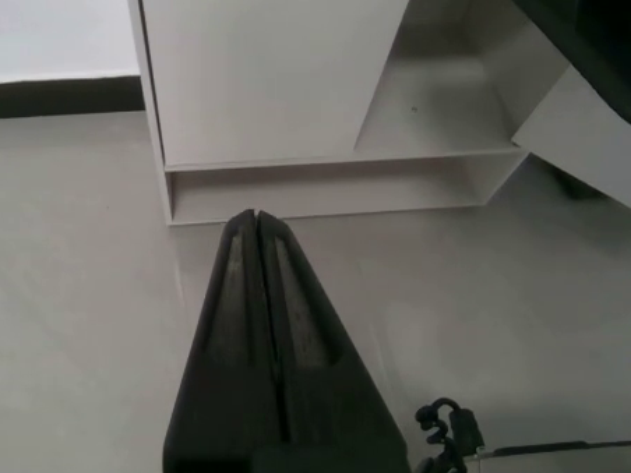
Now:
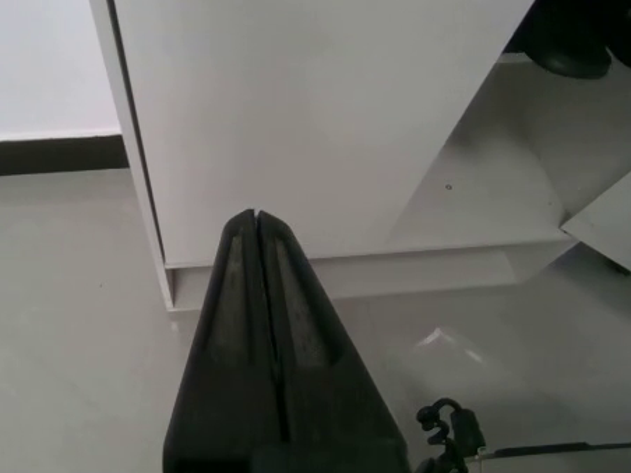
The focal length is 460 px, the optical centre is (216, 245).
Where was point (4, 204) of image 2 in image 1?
[21, 140]
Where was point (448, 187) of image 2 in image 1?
[414, 107]
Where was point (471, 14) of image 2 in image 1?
out of view
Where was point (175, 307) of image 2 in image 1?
[174, 220]
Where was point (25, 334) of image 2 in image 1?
[42, 246]
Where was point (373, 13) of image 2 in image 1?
out of view
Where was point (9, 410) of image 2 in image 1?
[29, 307]
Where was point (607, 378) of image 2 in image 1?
[558, 280]
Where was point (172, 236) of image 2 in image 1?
[171, 138]
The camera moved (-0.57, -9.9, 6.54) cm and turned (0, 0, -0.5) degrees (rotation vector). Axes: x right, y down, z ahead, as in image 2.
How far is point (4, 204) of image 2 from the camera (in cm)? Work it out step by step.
Match in image 1: (21, 140)
Lens distortion: small
Corrected for the turn = (21, 140) rotated by (0, 0, 0.5) degrees = (22, 138)
Disparity in y = 138 - 204 = -66 px
Pixels from centre = 138 - 245 = -107 px
Depth = (focal length × move down - pixels from centre × move ahead) / disparity = (460 × (-9.9) - (-107) × 6.54) / (-66) = (-4554 - (-699.78)) / (-66) = -3854.22 / (-66) = 58.4 cm
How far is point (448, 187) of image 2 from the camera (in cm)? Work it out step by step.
Match in image 1: (414, 107)
Lens distortion: small
Corrected for the turn = (414, 107) rotated by (0, 0, 0.5) degrees = (415, 109)
Disparity in y = 109 - 187 = -78 px
Pixels from centre = 109 - 245 = -136 px
Depth = (focal length × move down - pixels from centre × move ahead) / disparity = (460 × (-9.9) - (-136) × 6.54) / (-78) = (-4554 - (-889.44)) / (-78) = -3664.56 / (-78) = 47.0 cm
